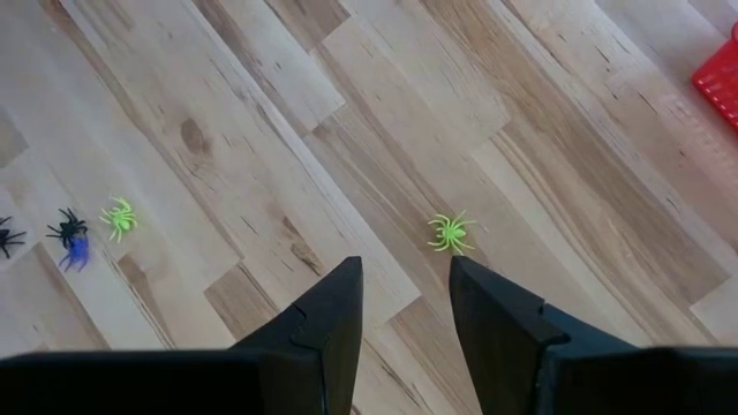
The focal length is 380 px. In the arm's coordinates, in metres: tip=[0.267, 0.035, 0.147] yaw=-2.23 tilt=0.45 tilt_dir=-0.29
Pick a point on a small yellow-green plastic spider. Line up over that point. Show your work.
Small yellow-green plastic spider: at (452, 232)
Where the gripper would land: (428, 248)
Offset right in the picture ≈ 0.016 m
Offset up in the picture ≈ 0.011 m
Picture right, in the arm's axes = (cos(yaw), sin(yaw)) = (cos(-2.23), sin(-2.23)) = (-0.612, -0.790)
Picture up, in the arm's axes = (-sin(yaw), cos(yaw)) = (0.790, -0.612)
Move = offset right × picture right + offset up × picture up = 0.016 × (-0.612, -0.790) + 0.011 × (0.790, -0.612) = (-0.001, -0.019) m
Goal = tip + move = (0.267, 0.035) + (-0.001, -0.019) = (0.266, 0.016) m
Distance to move = √((-0.001)² + (-0.019)²) = 0.019 m
Lined up to begin with (within 0.02 m)? 0.019 < 0.02, so yes
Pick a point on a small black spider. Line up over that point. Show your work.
Small black spider: at (73, 226)
Where the gripper would land: (428, 248)
Offset right in the picture ≈ -0.285 m
Offset up in the picture ≈ 0.013 m
Picture right, in the arm's axes = (cos(yaw), sin(yaw)) = (cos(-2.23), sin(-2.23)) = (-0.612, -0.790)
Picture up, in the arm's axes = (-sin(yaw), cos(yaw)) = (0.790, -0.612)
Move = offset right × picture right + offset up × picture up = -0.285 × (-0.612, -0.790) + 0.013 × (0.790, -0.612) = (0.185, 0.217) m
Goal = tip + move = (0.267, 0.035) + (0.185, 0.217) = (0.452, 0.252) m
Distance to move = √(0.185² + 0.217²) = 0.285 m
Lined up to begin with (within 0.02 m)? 0.285 ≥ 0.02, so no
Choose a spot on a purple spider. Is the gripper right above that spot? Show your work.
Purple spider: at (77, 253)
Where the gripper would land: (428, 248)
Offset right in the picture ≈ -0.280 m
Offset up in the picture ≈ -0.008 m
Picture right, in the arm's axes = (cos(yaw), sin(yaw)) = (cos(-2.23), sin(-2.23)) = (-0.612, -0.790)
Picture up, in the arm's axes = (-sin(yaw), cos(yaw)) = (0.790, -0.612)
Move = offset right × picture right + offset up × picture up = -0.280 × (-0.612, -0.790) + (-0.008) × (0.790, -0.612) = (0.165, 0.226) m
Goal = tip + move = (0.267, 0.035) + (0.165, 0.226) = (0.432, 0.261) m
Distance to move = √(0.165² + 0.226²) = 0.280 m
Lined up (within 0.02 m)? 0.280 ≥ 0.02, so no
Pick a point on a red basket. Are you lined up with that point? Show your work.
Red basket: at (716, 76)
Where the gripper would land: (428, 248)
Offset right in the picture ≈ 0.180 m
Offset up in the picture ≈ 0.110 m
Picture right, in the arm's axes = (cos(yaw), sin(yaw)) = (cos(-2.23), sin(-2.23)) = (-0.612, -0.790)
Picture up, in the arm's axes = (-sin(yaw), cos(yaw)) = (0.790, -0.612)
Move = offset right × picture right + offset up × picture up = 0.180 × (-0.612, -0.790) + 0.110 × (0.790, -0.612) = (-0.023, -0.210) m
Goal = tip + move = (0.267, 0.035) + (-0.023, -0.210) = (0.244, -0.175) m
Distance to move = √((-0.023)² + (-0.210)²) = 0.211 m
Lined up (within 0.02 m)? 0.211 ≥ 0.02, so no
